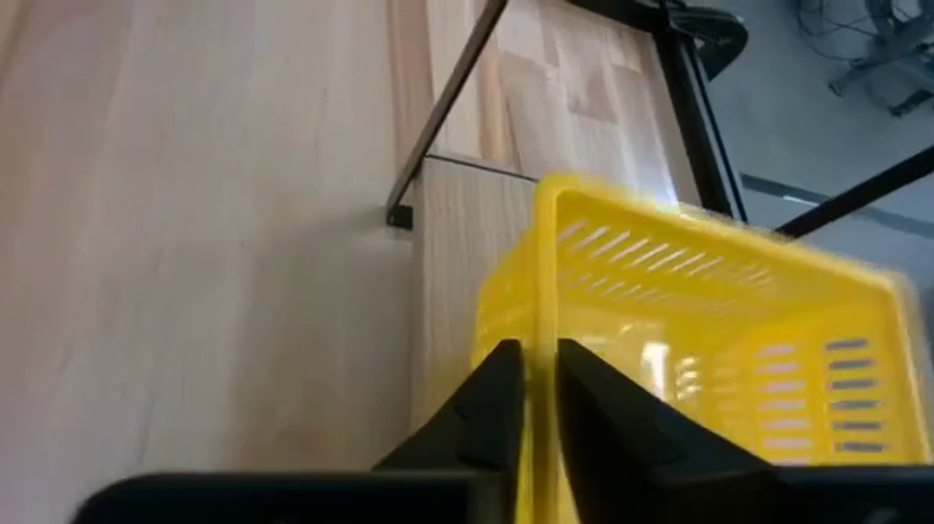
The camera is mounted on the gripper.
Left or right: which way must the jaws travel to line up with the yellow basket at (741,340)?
Right
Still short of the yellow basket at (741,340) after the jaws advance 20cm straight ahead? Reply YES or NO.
NO
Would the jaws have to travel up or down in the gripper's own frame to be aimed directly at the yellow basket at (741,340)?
Down
